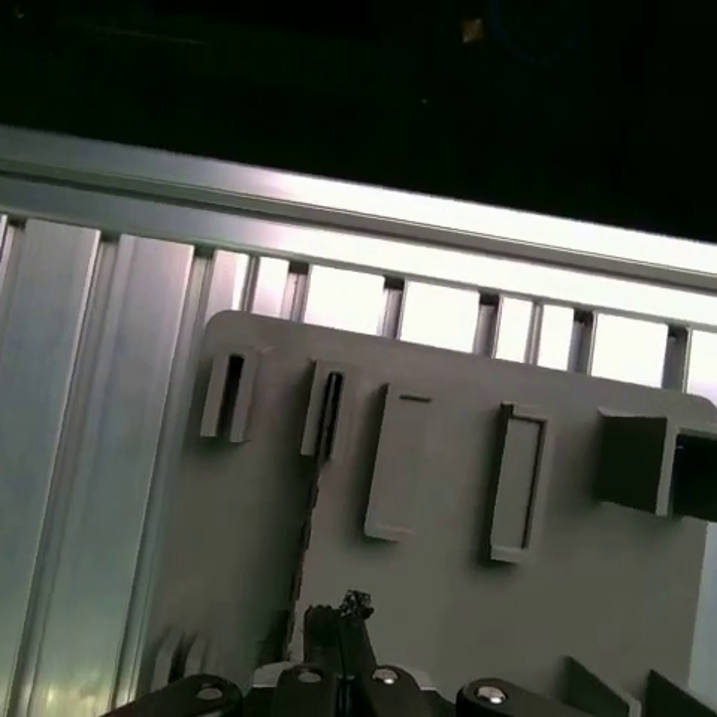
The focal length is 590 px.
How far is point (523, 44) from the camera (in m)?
1.049
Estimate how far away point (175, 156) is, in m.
0.245
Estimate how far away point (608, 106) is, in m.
1.043
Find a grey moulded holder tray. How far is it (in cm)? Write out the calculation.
Pixel: (498, 499)
Edges: (171, 486), (699, 578)
Span in pixels = sqrt((699 - 171)^2 + (578 - 486)^2) = 536 px
Physical span ≈ 21.2 cm
Depth = focal length * physical span / span in pixels = 590 * 21.2 / 536 = 23.3 cm
